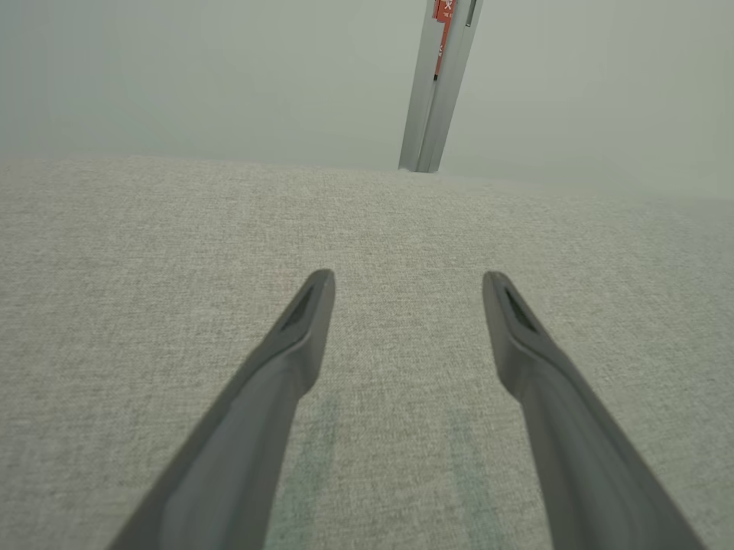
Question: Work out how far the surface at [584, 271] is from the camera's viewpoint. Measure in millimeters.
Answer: Roughly 221 mm

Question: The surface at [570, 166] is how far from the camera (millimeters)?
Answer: Roughly 680 mm

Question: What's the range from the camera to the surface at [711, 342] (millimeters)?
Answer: Roughly 185 mm

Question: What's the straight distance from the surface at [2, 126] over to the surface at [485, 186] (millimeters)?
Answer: Roughly 661 mm

